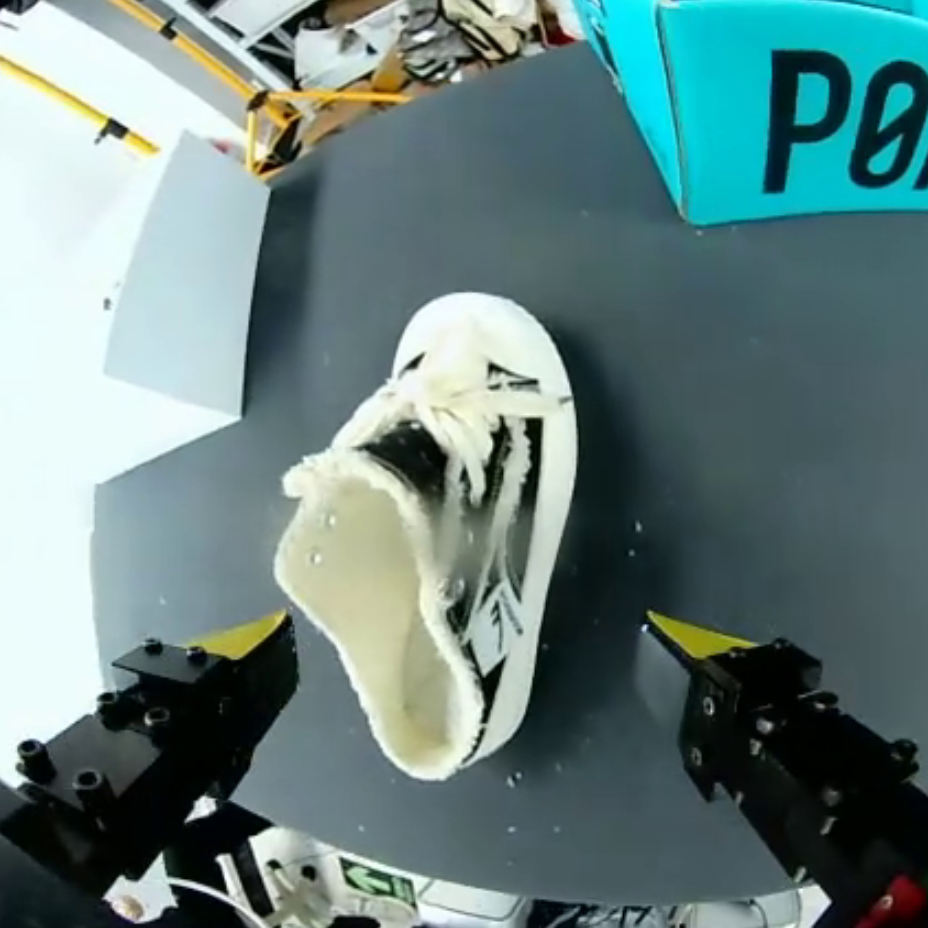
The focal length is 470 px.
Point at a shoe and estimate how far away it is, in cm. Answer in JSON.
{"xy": [436, 520], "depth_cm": 15.5}
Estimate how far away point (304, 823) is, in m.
0.28
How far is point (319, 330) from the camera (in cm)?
34.6
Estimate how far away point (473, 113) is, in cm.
32.5
